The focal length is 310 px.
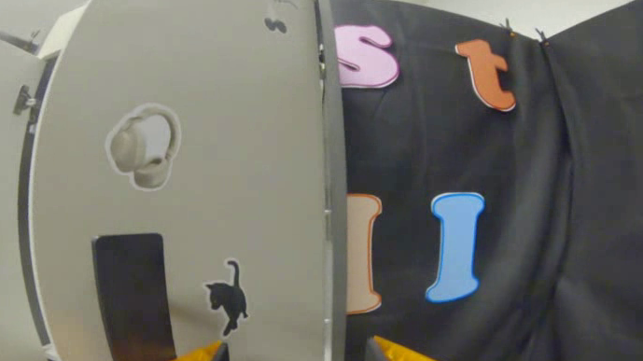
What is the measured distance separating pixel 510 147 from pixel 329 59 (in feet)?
2.129

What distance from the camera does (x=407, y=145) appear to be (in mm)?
697

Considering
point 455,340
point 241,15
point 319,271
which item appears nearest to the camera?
point 241,15

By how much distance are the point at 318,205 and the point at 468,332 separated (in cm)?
71.2

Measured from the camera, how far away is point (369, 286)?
0.668m

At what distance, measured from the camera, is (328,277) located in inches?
11.85

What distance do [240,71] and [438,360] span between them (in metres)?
0.893

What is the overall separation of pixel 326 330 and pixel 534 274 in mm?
748

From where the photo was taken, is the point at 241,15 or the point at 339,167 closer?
the point at 241,15

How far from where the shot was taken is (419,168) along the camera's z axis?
69.6cm

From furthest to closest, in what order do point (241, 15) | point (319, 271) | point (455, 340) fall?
1. point (455, 340)
2. point (319, 271)
3. point (241, 15)

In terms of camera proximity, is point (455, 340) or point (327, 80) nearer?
point (327, 80)

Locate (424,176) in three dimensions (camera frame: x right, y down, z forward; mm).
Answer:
(248, -15, 696)

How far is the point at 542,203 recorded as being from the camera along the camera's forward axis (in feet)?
2.278

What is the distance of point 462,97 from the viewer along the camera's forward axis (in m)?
0.723

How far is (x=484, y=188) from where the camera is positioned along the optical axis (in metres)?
0.705

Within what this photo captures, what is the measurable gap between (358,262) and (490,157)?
1.551 ft

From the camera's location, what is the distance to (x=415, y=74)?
718mm

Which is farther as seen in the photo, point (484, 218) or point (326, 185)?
point (484, 218)

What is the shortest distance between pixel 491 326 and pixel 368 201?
1.850ft

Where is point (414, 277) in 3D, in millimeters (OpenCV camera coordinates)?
(236, 264, 679)

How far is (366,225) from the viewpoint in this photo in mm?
676

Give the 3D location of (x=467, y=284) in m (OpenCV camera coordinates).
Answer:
(0.395, 0.297, 0.683)
